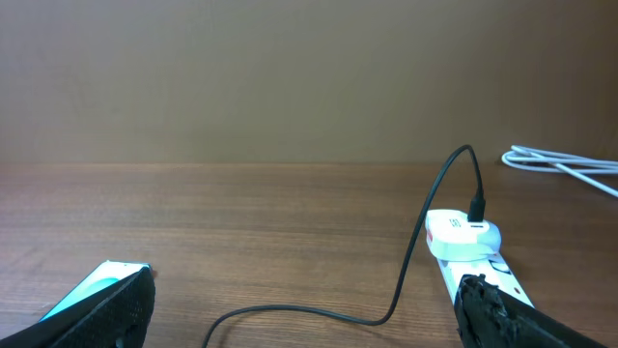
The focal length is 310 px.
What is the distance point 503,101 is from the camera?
566 millimetres

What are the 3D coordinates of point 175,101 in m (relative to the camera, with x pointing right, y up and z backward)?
(-0.259, 0.143, -0.618)

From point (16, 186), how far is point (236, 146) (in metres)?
0.433

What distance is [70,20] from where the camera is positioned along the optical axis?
56.7 cm

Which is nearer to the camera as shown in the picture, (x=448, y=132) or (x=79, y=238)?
(x=79, y=238)

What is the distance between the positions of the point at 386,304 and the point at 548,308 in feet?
0.514

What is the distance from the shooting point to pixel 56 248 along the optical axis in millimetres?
422

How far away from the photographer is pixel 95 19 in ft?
1.846

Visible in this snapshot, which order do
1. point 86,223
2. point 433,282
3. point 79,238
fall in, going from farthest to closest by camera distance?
point 86,223 → point 79,238 → point 433,282

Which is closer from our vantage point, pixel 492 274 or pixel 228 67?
pixel 492 274

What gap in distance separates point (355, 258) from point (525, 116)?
0.448m

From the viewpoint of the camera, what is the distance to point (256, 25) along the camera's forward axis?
1.783ft

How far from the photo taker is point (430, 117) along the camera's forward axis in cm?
58.9

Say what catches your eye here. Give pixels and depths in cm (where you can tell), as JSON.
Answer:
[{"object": "phone", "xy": [95, 288]}, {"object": "socket", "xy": [492, 269], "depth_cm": 32.0}]

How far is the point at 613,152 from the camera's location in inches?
23.17

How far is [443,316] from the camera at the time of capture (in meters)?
0.302

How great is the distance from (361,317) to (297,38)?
0.453 m

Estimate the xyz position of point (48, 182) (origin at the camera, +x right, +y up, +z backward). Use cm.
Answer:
(-51.2, -1.8, -61.7)
